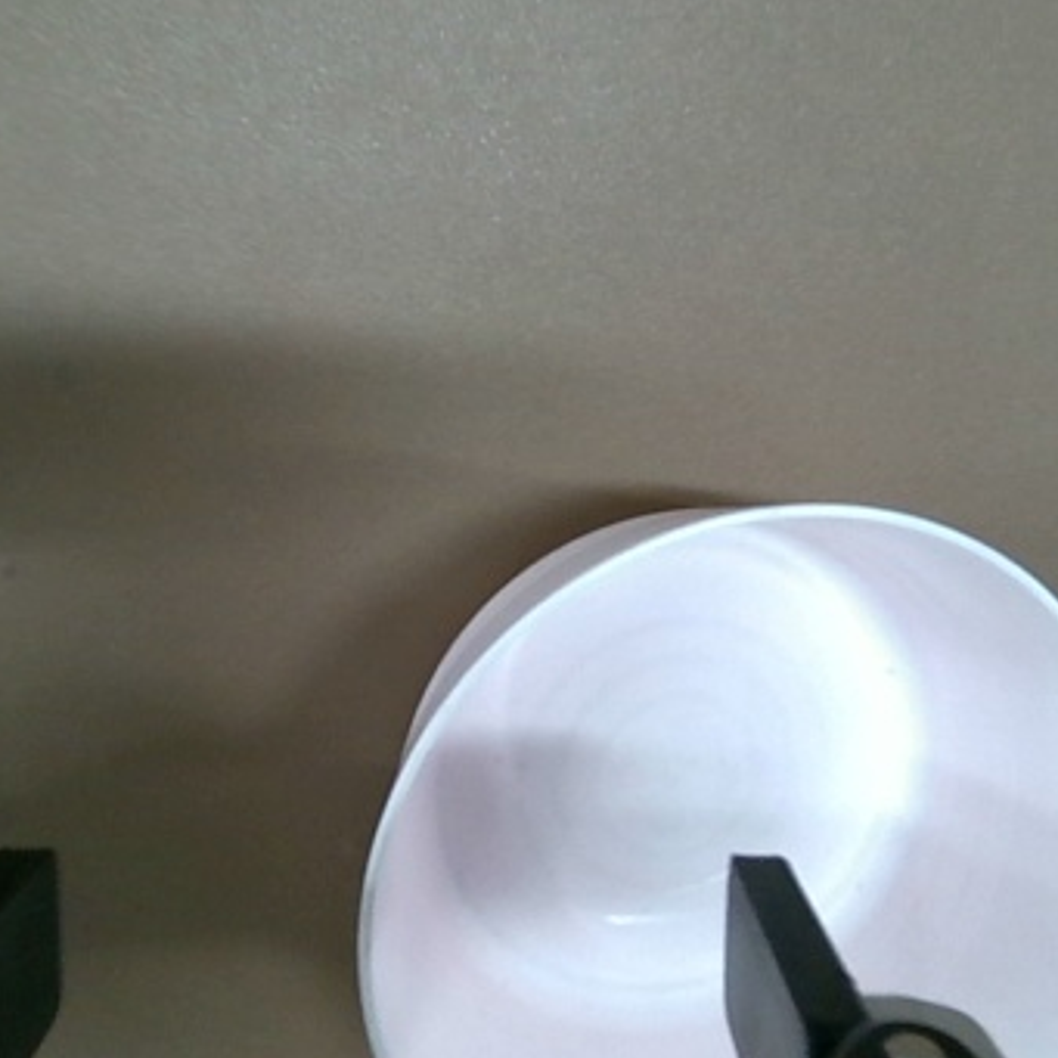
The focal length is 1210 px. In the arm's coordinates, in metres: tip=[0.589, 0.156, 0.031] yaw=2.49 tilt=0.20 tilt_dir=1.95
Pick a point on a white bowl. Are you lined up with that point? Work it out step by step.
White bowl: at (829, 687)
Going straight down, the gripper lands at: (371, 759)
Gap right in the picture ≈ 0.080 m
Gap up in the picture ≈ 0.008 m
Picture right, in the arm's axes = (cos(yaw), sin(yaw)) = (cos(2.49), sin(2.49)) = (-0.795, 0.606)
Picture up, in the arm's axes = (-sin(yaw), cos(yaw)) = (-0.606, -0.795)
Move = gap right · picture right + gap up · picture up = 0.080 · (-0.795, 0.606) + 0.008 · (-0.606, -0.795) = (-0.068, 0.042) m
Target = tip + move = (0.589, 0.156) + (-0.068, 0.042) = (0.521, 0.198) m
Length of the move = √((-0.068)² + 0.042²) = 0.080 m
Lined up (within 0.02 m)? 0.080 ≥ 0.02, so no
